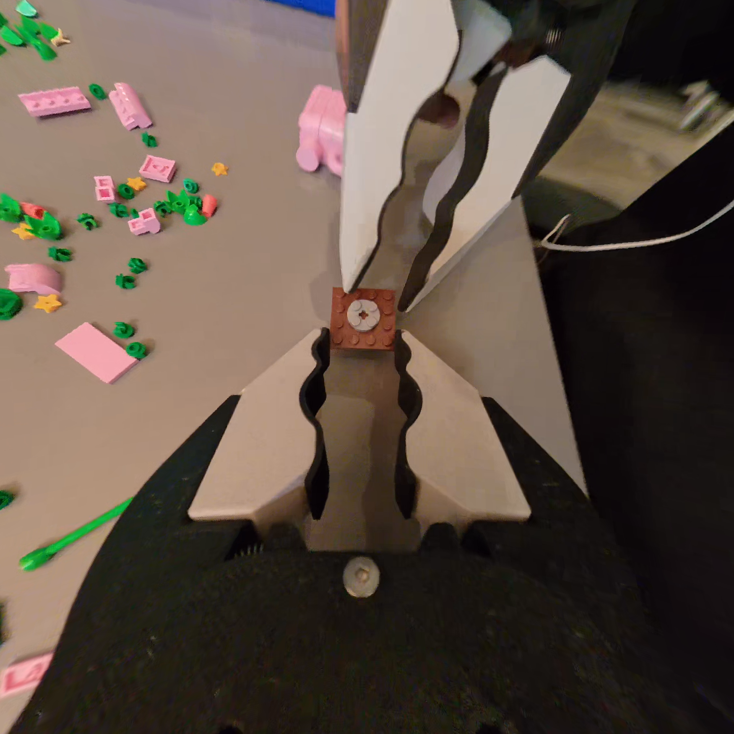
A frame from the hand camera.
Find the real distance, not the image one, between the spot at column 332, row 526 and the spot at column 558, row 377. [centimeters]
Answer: 16.9 cm
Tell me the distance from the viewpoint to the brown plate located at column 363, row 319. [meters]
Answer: 0.151 m
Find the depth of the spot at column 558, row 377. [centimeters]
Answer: 20.4 cm
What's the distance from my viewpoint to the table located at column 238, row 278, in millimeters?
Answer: 182 mm
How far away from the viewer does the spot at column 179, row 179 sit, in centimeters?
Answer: 19.9 cm
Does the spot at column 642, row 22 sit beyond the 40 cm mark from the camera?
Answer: No
